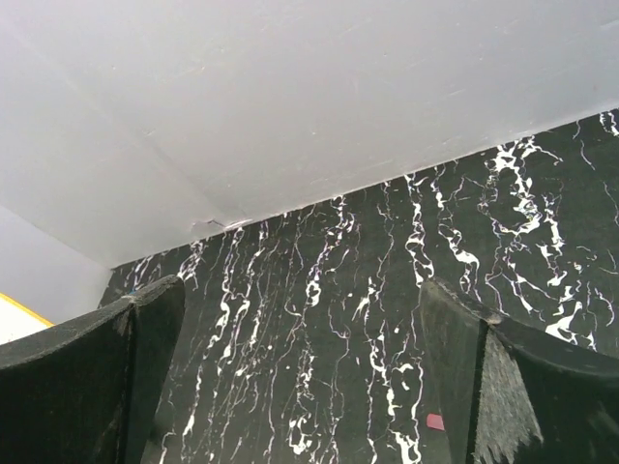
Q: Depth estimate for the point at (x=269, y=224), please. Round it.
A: About 76 centimetres.
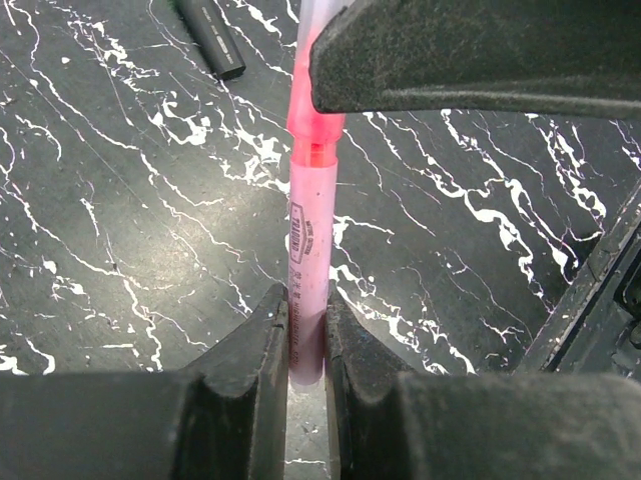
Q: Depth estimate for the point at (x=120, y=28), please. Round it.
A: About 32 centimetres.
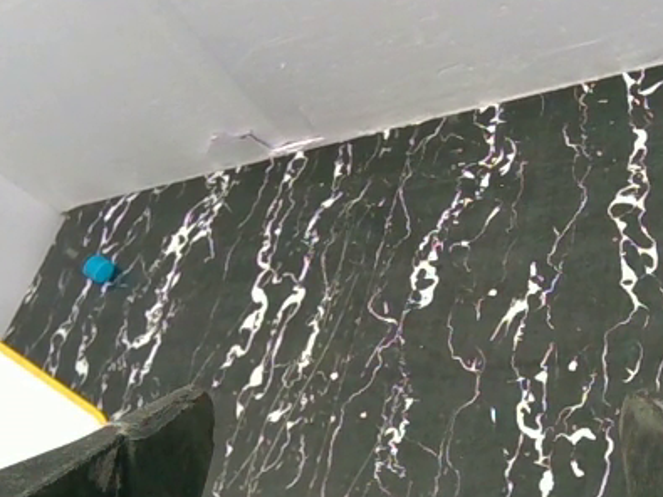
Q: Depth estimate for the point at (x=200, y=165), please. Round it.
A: About 84 centimetres.
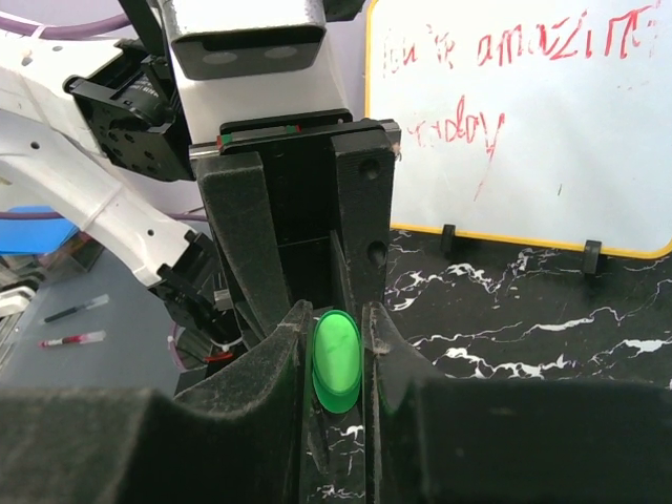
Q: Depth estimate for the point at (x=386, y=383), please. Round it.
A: About 8 centimetres.
